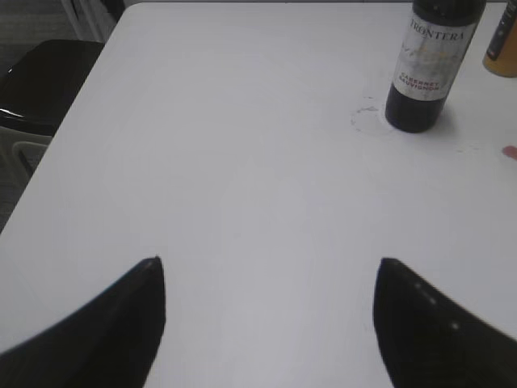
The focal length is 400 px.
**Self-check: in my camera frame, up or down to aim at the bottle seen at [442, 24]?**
Nudge it up.

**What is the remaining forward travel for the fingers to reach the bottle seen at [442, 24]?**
Approx. 28.7 centimeters.

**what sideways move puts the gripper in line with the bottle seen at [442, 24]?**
15.9 centimeters right or so.

